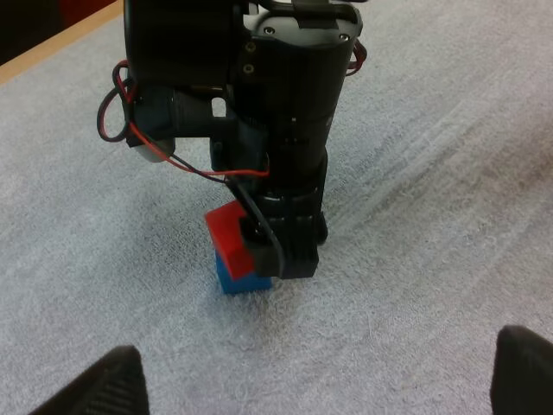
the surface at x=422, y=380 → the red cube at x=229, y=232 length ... 18 centimeters
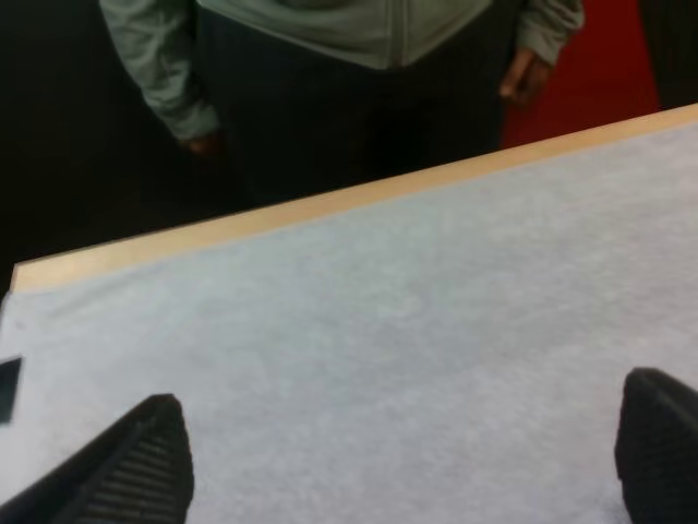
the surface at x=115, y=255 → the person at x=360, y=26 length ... 36 centimeters
